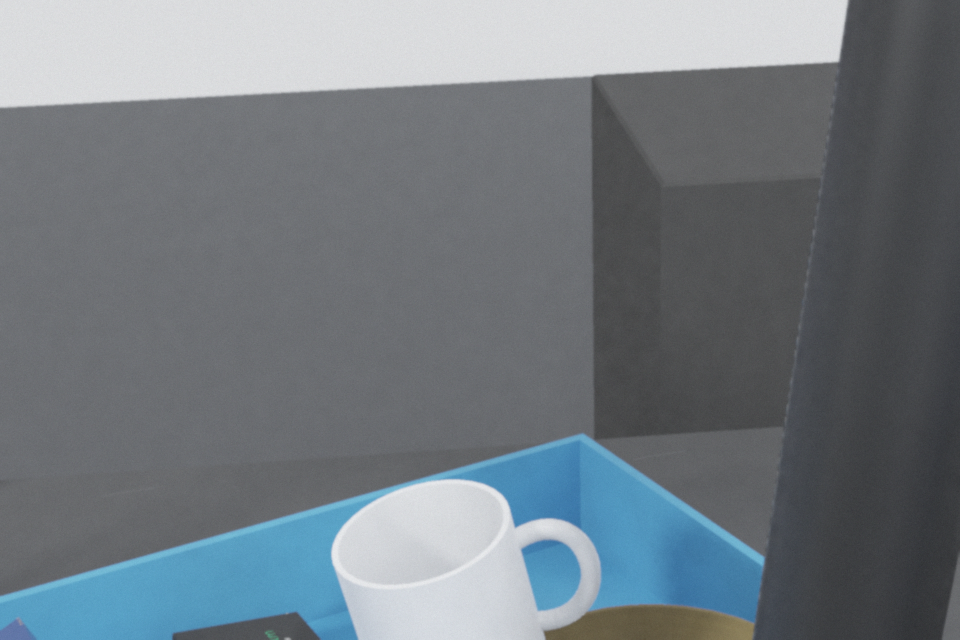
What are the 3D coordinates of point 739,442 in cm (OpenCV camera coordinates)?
(19.2, 9.1, 123.5)

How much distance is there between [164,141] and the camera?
4606 mm

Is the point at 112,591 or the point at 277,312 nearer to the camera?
the point at 112,591

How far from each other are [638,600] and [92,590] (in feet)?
1.081

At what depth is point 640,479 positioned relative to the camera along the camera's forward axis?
3.358 feet

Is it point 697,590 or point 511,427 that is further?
point 511,427

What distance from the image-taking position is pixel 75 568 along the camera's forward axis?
1095mm

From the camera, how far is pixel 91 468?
2.744m

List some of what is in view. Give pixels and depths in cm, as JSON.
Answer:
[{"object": "mug", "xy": [438, 546], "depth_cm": 87.5}]

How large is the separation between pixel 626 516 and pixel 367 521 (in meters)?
0.244

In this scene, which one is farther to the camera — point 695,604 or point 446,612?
point 695,604

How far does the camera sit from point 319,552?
1.006 m

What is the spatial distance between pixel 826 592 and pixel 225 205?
12.091 ft

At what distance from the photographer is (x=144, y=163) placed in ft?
14.468

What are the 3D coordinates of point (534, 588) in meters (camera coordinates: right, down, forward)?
(0.034, 0.169, 1.047)

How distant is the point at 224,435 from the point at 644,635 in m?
1.996

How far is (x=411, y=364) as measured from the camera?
310.3cm

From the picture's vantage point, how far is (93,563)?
1.100 meters
